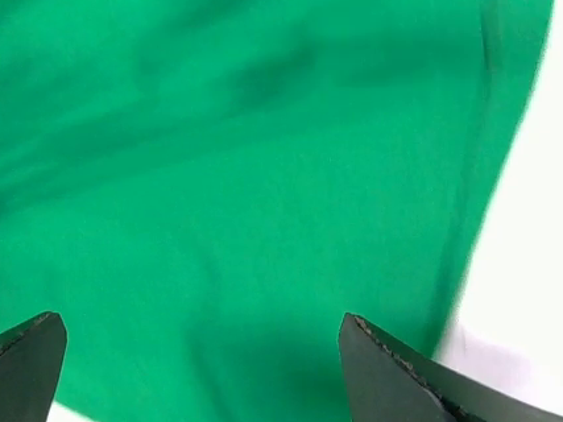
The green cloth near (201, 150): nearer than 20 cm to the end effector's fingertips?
Yes.

